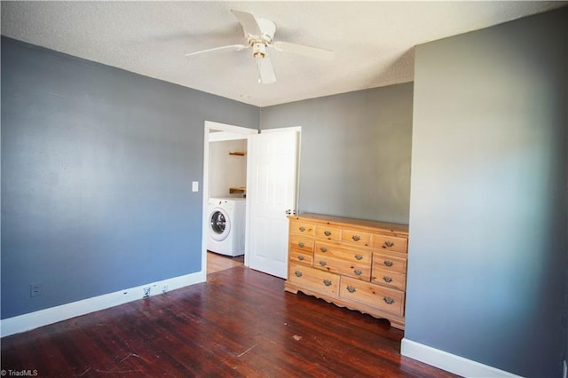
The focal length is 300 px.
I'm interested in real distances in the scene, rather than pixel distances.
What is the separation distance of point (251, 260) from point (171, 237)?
1351mm

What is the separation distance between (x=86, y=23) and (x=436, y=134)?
2623mm

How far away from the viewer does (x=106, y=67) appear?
288 cm

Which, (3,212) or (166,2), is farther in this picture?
(3,212)

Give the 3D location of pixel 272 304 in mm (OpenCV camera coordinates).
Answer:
(-119, 1237, 3154)

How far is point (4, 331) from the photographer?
2.37m

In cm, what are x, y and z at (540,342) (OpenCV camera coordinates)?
(159, 95, 183)

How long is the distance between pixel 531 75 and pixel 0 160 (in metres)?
3.86

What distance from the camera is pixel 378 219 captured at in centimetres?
333

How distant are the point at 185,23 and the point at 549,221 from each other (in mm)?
2673

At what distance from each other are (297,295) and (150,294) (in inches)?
65.0

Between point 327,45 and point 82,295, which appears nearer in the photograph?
point 327,45

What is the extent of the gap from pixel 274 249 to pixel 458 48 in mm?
3085

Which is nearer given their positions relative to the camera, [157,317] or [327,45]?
[327,45]

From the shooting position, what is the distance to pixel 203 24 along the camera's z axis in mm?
2051

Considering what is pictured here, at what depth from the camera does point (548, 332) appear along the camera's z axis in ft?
5.93

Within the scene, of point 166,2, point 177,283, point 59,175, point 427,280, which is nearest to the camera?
point 166,2

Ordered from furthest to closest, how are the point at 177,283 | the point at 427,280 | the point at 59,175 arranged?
1. the point at 177,283
2. the point at 59,175
3. the point at 427,280

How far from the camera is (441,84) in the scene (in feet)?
7.07

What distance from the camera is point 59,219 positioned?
264cm

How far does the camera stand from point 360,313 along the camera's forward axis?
3.00 metres

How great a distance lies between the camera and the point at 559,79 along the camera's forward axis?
179 cm

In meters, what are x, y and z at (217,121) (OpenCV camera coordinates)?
(-0.87, -0.89, 3.88)
